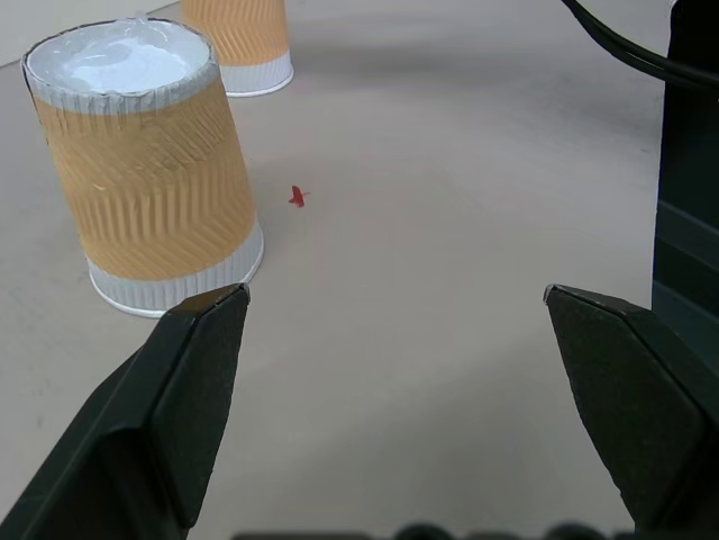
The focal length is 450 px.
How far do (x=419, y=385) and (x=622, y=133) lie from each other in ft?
0.88

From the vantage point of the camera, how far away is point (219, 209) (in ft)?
0.59

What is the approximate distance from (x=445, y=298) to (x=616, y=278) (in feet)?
0.30

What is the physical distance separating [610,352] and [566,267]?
161 millimetres

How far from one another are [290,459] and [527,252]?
0.16 m

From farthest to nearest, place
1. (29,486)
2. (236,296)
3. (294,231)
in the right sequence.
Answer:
(294,231)
(236,296)
(29,486)

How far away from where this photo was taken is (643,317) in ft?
0.25

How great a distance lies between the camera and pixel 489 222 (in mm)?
244

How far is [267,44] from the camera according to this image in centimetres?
29.4

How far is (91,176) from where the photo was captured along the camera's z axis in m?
0.14

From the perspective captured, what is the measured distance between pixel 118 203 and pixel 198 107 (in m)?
0.04

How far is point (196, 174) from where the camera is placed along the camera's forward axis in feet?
0.53

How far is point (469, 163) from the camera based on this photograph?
27.9cm

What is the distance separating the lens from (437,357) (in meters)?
0.18

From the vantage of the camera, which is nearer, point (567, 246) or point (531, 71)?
point (567, 246)

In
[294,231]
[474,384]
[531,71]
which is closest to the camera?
[474,384]

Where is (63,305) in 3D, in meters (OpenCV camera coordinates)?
(-0.125, 0.014, 0.184)

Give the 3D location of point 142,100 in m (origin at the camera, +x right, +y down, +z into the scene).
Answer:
(-0.068, -0.053, 0.136)

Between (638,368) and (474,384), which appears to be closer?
(638,368)

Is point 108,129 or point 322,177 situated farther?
point 322,177

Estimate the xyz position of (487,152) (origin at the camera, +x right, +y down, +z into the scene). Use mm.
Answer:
(83, -78, 289)

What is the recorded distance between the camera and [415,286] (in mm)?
209

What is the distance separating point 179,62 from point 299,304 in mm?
104
